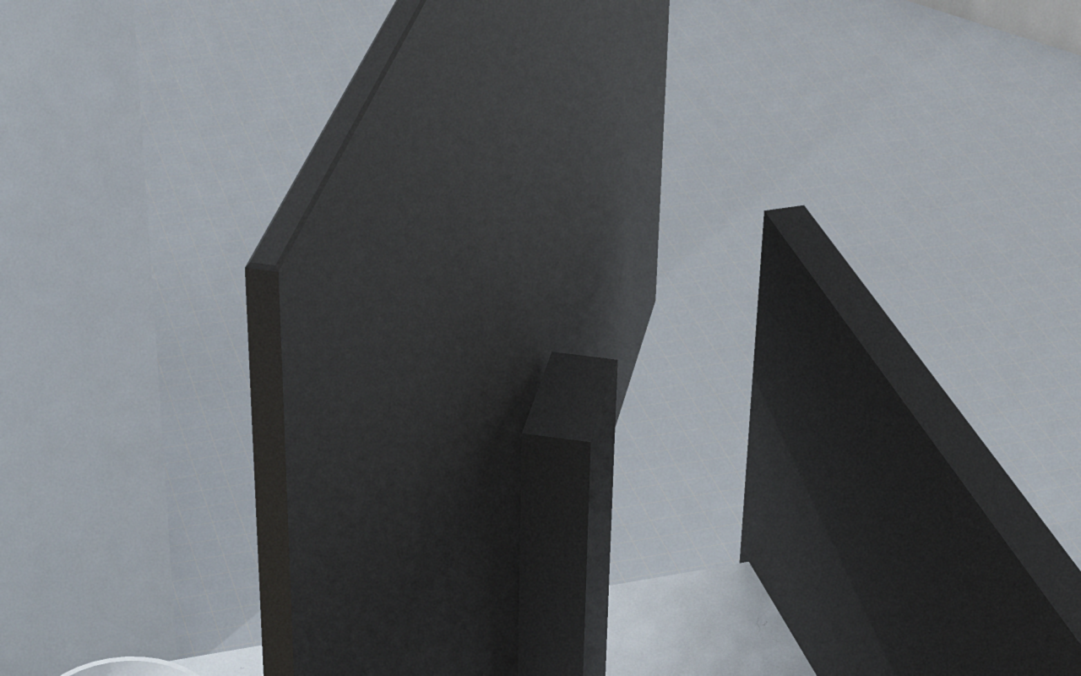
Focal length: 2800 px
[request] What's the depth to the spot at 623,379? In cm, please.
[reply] Around 127 centimeters
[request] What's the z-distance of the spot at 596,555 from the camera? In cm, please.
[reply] Around 105 centimeters
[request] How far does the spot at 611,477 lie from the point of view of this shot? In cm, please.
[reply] Around 106 centimeters
